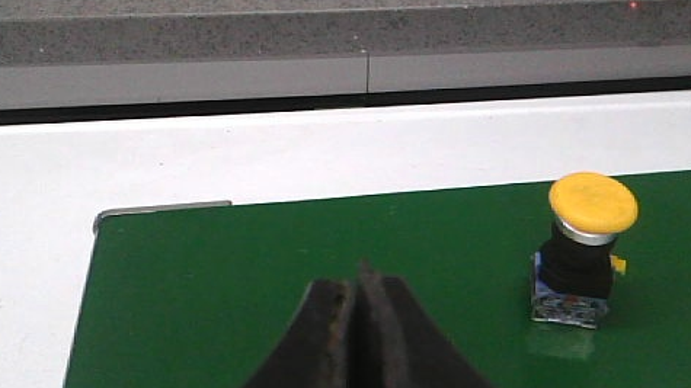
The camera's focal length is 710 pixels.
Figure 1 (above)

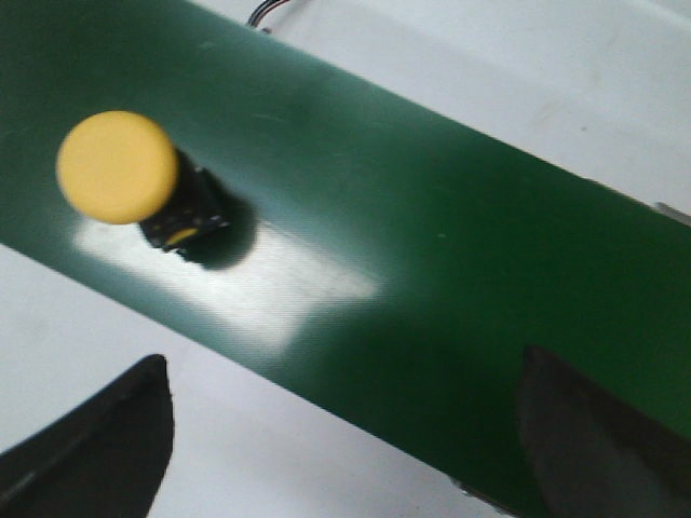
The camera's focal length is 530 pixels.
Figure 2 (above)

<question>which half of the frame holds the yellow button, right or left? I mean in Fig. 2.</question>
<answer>left</answer>
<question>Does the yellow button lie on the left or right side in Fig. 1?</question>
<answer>right</answer>
